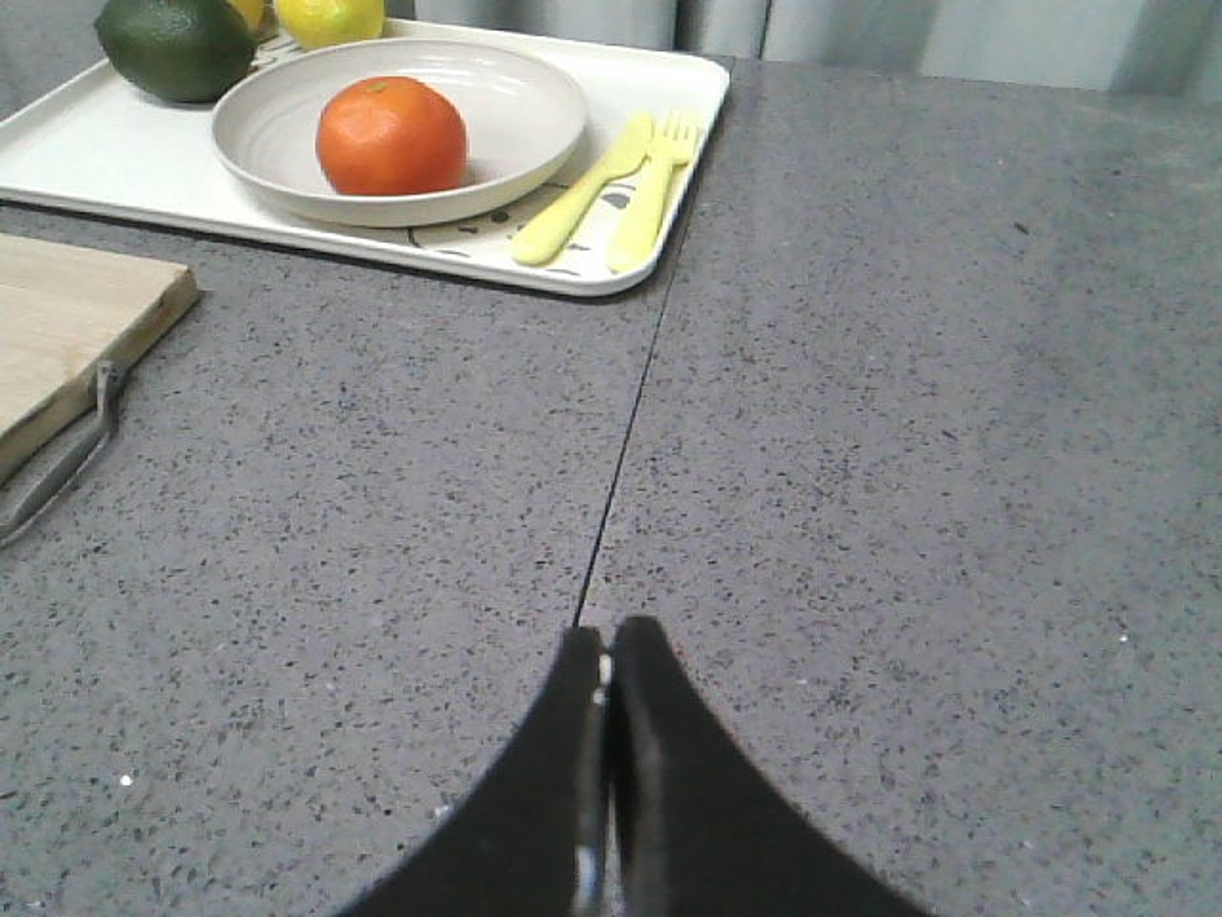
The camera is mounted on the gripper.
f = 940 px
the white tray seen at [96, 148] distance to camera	53.2 centimeters.
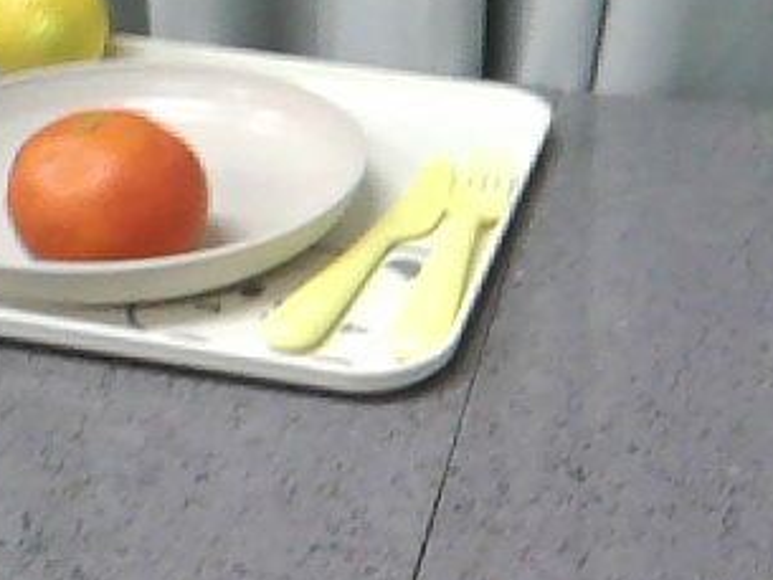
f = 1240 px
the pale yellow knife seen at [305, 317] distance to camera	46.6 centimeters.
